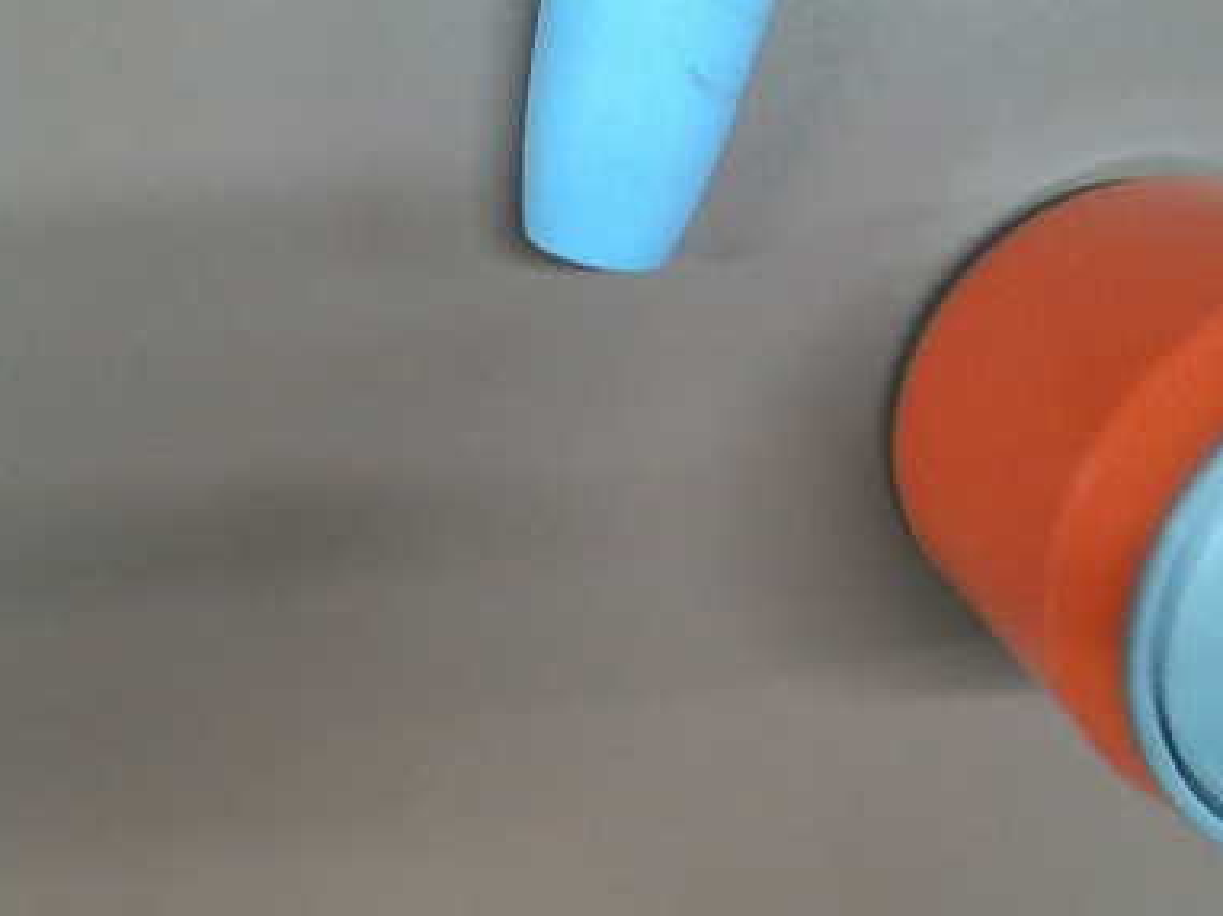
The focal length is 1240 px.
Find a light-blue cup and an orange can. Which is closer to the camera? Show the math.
Light-blue cup: at (654, 17), depth ≈ 38.8 cm
Orange can: at (1202, 405), depth ≈ 30.9 cm
Compare the depths: 30.9 < 38.8
Closer: orange can
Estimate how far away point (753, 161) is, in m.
0.464
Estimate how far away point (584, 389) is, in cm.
50.0
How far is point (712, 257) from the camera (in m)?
0.478
